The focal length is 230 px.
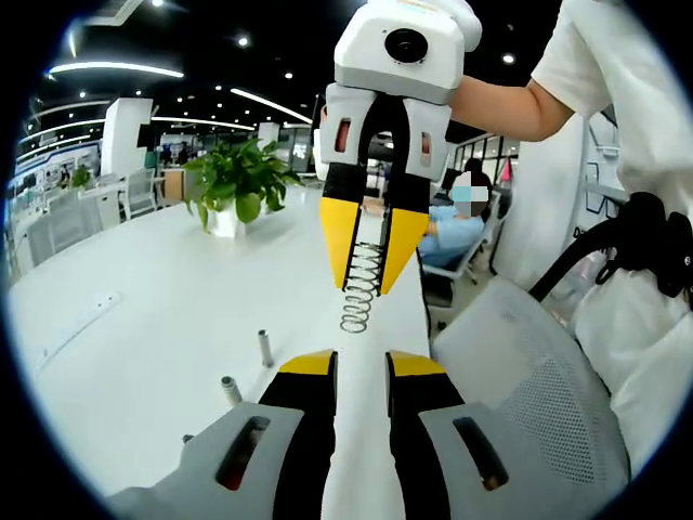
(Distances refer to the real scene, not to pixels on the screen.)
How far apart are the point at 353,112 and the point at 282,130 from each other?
6.321m

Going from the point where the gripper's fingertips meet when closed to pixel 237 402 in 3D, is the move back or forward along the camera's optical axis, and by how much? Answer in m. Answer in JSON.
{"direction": "forward", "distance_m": 0.063}

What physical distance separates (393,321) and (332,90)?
1.197ft

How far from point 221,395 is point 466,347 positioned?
0.326m

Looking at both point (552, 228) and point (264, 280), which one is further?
point (552, 228)

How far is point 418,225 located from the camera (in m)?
0.118

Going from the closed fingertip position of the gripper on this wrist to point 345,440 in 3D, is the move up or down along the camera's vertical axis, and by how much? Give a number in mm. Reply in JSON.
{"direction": "down", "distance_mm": 137}

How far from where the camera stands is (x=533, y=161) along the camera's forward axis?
1.925m

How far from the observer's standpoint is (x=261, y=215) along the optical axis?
35.04 inches

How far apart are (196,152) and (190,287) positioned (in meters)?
6.666

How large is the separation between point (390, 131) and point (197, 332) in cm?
36.1

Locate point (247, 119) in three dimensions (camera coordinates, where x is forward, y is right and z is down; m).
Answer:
(5.136, -3.069, -3.803)

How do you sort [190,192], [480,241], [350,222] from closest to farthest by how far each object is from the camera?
[350,222], [190,192], [480,241]

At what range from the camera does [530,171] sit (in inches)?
78.93

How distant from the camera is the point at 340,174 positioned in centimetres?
11.9

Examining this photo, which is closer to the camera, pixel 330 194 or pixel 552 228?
pixel 330 194

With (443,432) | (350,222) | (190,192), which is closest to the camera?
(443,432)

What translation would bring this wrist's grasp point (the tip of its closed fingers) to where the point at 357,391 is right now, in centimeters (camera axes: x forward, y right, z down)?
(13.3, -0.1, 11.1)

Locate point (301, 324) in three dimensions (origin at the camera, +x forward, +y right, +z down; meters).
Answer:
(0.350, -0.088, 0.112)

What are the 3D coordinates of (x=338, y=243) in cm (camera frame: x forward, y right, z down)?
(11.9, -0.9, -0.6)

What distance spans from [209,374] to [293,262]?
35.4cm

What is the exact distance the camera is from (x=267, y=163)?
1.859 feet

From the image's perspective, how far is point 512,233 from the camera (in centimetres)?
240.8

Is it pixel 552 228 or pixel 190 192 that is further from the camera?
pixel 552 228

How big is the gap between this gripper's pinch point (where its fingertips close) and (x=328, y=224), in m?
0.076

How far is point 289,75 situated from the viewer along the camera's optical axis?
3.464 metres

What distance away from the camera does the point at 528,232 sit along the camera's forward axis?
2.069 metres
